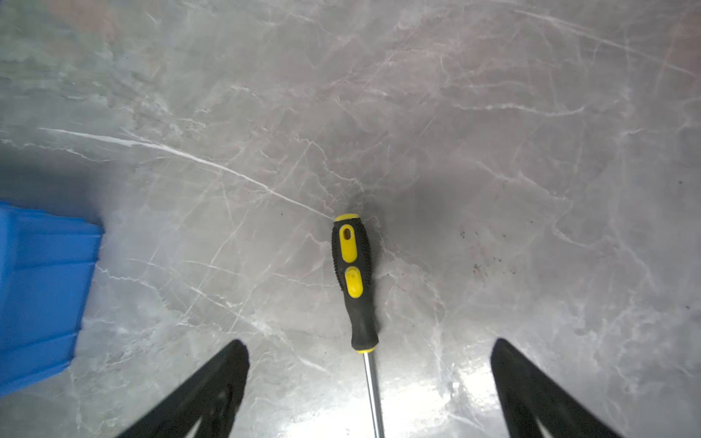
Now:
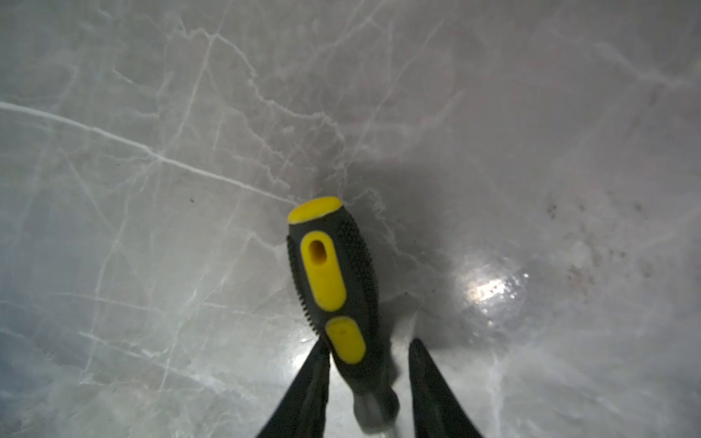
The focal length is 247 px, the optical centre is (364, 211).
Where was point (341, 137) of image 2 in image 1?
[362, 190]
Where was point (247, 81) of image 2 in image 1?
[322, 161]
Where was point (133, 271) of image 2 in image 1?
[237, 250]
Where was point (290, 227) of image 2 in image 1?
[335, 223]
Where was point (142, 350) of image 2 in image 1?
[226, 302]
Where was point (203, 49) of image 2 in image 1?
[305, 147]
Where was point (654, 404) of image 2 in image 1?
[531, 358]
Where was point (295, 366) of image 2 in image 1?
[319, 319]
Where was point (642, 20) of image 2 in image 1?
[494, 154]
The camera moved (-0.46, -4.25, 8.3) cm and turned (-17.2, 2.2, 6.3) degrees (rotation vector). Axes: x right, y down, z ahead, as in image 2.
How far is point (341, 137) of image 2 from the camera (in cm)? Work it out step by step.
In image 1: (362, 190)
Lens distortion: small
Corrected for the turn = (362, 190) rotated by (17.2, -2.2, -6.3) degrees = (345, 112)
Disparity in y = 112 - 137 = -25 px
Pixels from centre = 112 - 211 = -99 px
Depth = (focal length * move down - pixels from centre * move ahead) / disparity = (247 * (-4.25) - (-99) * 8.3) / (-25) = (-1049.75 - (-821.7)) / (-25) = -228.05 / (-25) = 9.1 cm
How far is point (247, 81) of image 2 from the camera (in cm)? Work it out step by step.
In image 1: (322, 161)
Lens distortion: small, but non-square pixels can throw off triangulation
Depth: about 8.8 cm
